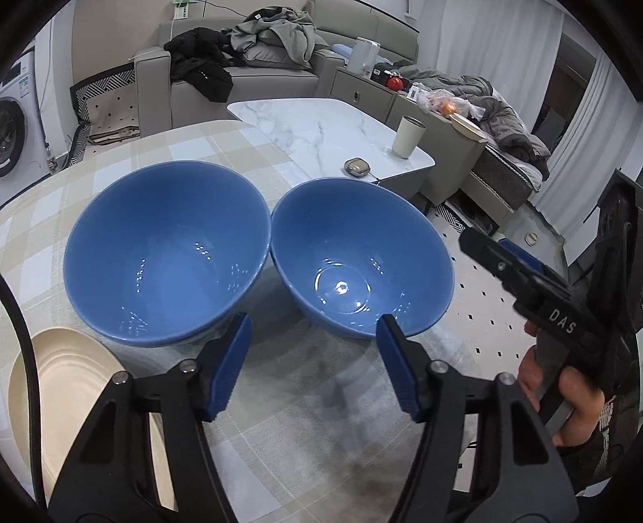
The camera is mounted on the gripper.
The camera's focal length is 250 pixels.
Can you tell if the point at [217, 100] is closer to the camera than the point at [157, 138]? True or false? false
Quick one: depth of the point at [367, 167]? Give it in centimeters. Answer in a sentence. In this image, the depth of the point at [367, 167] is roughly 77.4 cm.
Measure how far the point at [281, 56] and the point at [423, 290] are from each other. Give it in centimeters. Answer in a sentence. In the real scene, the point at [281, 56] and the point at [423, 290] are separated by 236.2 cm, point to point.
